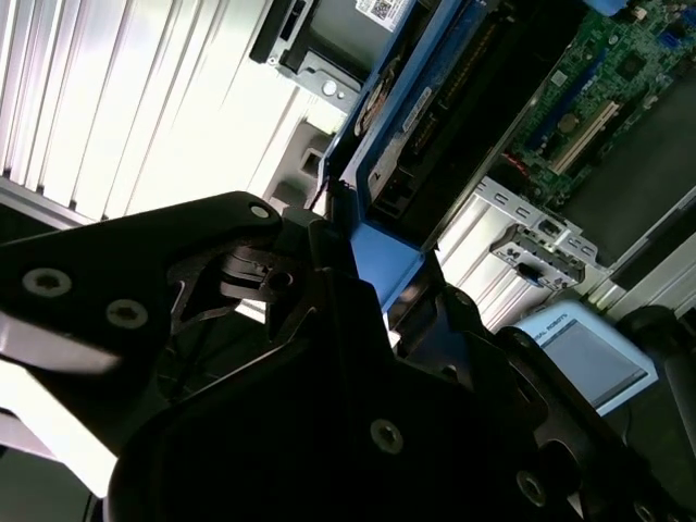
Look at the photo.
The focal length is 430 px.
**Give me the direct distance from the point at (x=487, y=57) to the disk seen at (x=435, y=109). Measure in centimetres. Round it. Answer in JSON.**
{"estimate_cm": 2}

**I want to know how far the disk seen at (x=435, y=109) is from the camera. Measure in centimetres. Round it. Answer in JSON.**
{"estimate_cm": 12}

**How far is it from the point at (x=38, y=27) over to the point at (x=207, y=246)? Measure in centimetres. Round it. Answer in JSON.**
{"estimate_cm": 50}

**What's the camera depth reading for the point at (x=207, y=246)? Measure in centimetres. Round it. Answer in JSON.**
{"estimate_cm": 9}

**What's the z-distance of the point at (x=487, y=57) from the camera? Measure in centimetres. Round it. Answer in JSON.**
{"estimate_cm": 11}

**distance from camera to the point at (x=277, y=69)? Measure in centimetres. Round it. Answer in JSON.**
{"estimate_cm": 29}

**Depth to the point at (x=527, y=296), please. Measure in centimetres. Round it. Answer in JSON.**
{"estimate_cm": 58}

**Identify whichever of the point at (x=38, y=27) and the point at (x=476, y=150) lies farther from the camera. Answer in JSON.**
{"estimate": "point at (x=38, y=27)"}

